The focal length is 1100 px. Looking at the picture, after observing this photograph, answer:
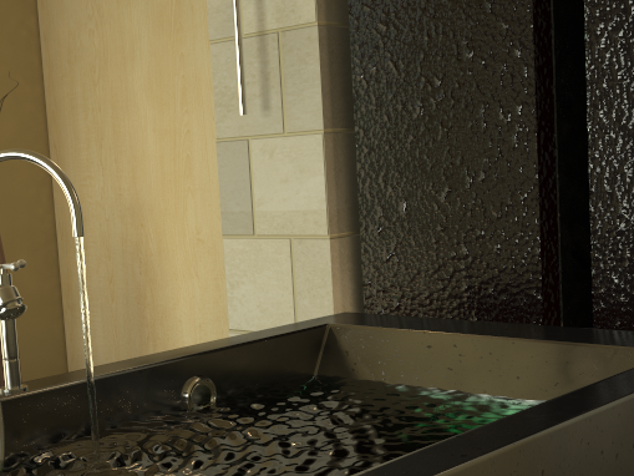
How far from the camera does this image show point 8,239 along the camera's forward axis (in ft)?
15.0

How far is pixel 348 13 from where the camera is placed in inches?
131

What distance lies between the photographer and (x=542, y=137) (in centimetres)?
281

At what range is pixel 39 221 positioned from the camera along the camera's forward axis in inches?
184

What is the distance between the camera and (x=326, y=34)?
10.7 ft

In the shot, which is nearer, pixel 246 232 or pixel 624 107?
pixel 624 107

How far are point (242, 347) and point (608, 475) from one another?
0.99 metres

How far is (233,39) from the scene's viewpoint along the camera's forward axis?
3454mm

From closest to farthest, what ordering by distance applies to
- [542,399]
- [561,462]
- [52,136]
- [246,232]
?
[561,462]
[542,399]
[246,232]
[52,136]

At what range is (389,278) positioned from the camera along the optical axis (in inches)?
124

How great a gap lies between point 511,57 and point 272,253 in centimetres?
100

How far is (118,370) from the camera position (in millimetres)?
2238

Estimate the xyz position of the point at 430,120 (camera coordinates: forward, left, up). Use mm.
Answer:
(3009, -304, 315)

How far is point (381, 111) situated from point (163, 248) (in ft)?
4.75

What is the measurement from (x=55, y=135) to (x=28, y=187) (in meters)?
0.25

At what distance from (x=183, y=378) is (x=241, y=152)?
49.3 inches

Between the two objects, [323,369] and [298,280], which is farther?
[298,280]

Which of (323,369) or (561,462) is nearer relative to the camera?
(561,462)

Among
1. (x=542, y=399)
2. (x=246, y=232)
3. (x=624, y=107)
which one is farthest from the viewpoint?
(x=246, y=232)

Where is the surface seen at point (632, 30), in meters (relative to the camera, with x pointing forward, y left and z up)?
(2.61, -0.73, 0.48)

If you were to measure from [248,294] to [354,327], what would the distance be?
0.90 m

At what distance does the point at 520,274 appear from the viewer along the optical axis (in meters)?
2.87

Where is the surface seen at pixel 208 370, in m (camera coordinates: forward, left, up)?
(2.42, 0.24, -0.29)
